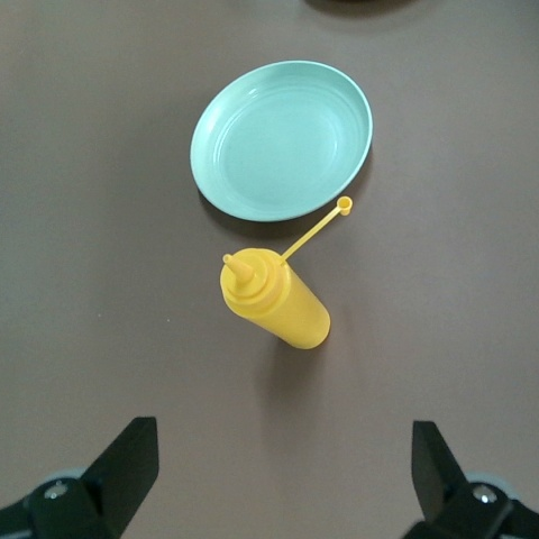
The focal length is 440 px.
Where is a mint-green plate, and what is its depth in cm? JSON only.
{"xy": [283, 139], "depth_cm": 47.8}
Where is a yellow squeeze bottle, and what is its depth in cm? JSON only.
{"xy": [263, 291], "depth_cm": 26.6}
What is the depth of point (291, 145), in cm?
47.3
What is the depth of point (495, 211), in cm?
40.6
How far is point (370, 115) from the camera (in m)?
0.44
